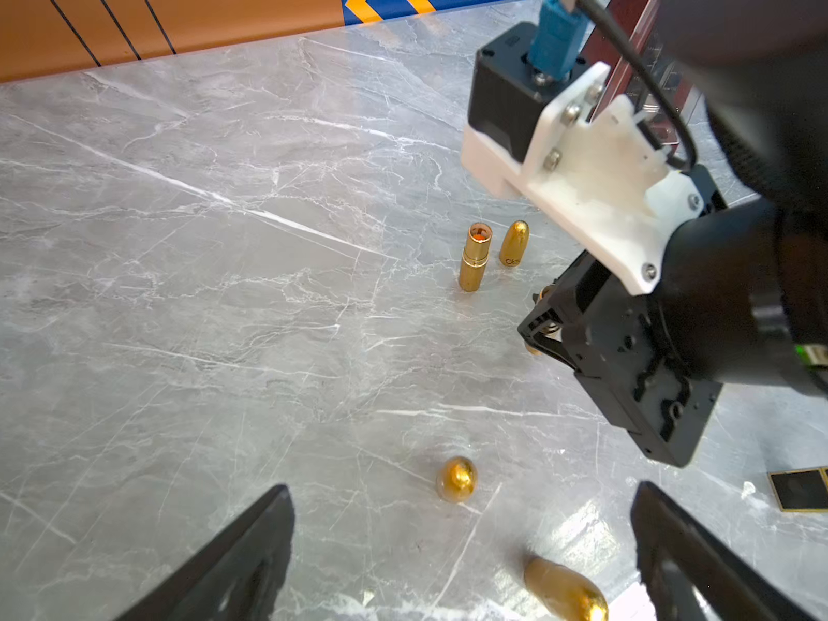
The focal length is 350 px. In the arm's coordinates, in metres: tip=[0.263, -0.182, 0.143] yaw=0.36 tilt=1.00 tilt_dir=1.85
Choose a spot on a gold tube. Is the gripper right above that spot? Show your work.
Gold tube: pixel (477, 238)
Spot straight below the gripper: (438, 511)
Error right in the picture ≈ 0.017 m
Error up in the picture ≈ 0.147 m
Picture right, in the arm's axes = (cos(yaw), sin(yaw)) = (cos(0.36), sin(0.36)) = (0.936, 0.352)
Picture up, in the arm's axes = (-sin(yaw), cos(yaw)) = (-0.352, 0.936)
Move = error right · picture right + error up · picture up = 0.017 · (0.936, 0.352) + 0.147 · (-0.352, 0.936) = (-0.036, 0.144) m
Goal = tip + move = (0.263, -0.182) + (-0.036, 0.144) = (0.227, -0.038) m
Length of the move = √((-0.036)² + 0.144²) = 0.148 m
Lined up (within 0.02 m)? 0.148 ≥ 0.02, so no
